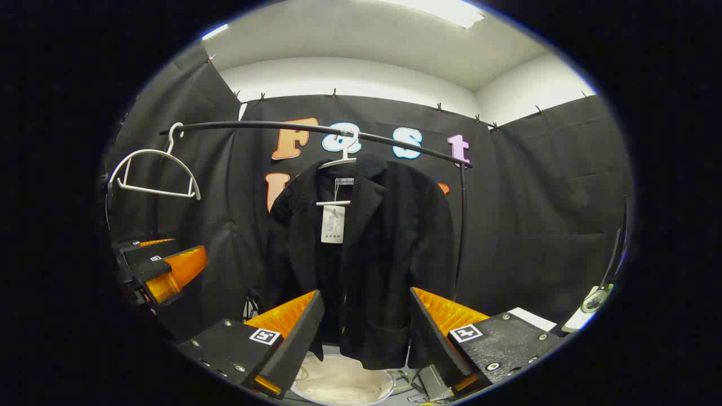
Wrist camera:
The distance from the camera to the black jacket at (366, 253) is 0.347 meters.
The distance from the camera to the surface at (344, 263) is 0.318 meters.
The distance from the camera to the surface at (258, 109) is 1.066 meters.
The distance from the camera to the surface at (426, 126) is 1.182 meters.
The distance from the camera to the surface at (506, 273) is 1.024 meters.
